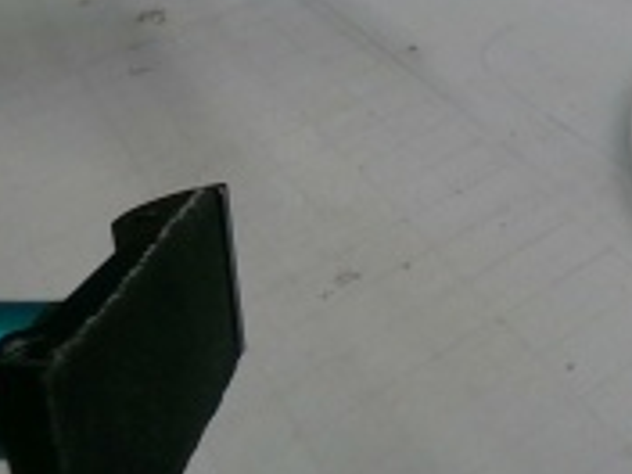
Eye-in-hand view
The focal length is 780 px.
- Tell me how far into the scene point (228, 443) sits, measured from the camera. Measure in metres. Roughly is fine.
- Its depth is about 0.24 metres.
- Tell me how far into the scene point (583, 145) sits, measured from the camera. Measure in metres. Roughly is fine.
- Its depth is about 0.30 metres.
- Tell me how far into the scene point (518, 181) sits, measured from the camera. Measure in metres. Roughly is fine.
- Its depth is about 0.29 metres.
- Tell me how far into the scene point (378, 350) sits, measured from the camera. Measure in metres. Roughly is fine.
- Its depth is about 0.25 metres.
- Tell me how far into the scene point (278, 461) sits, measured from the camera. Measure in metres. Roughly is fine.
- Its depth is about 0.23 metres.
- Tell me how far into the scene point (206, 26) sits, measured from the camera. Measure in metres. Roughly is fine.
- Its depth is about 0.42 metres.
